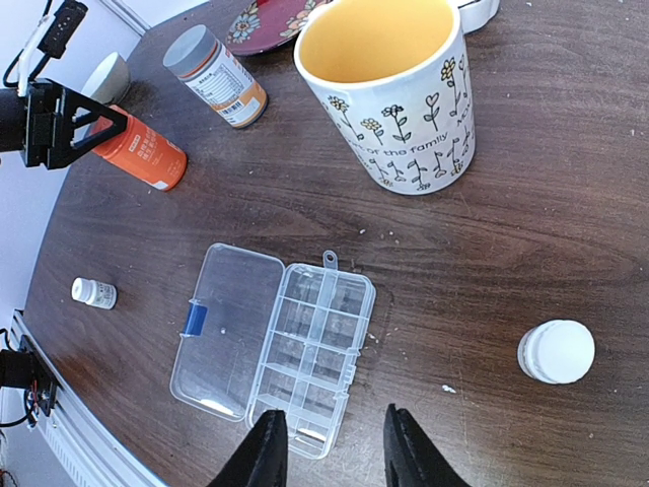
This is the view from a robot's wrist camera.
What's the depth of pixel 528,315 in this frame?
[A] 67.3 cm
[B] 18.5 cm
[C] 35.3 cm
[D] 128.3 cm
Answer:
[B]
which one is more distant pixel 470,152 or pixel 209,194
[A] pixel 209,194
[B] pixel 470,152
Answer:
[A]
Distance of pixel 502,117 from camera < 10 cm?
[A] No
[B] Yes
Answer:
[A]
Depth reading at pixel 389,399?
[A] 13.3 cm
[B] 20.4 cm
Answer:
[B]
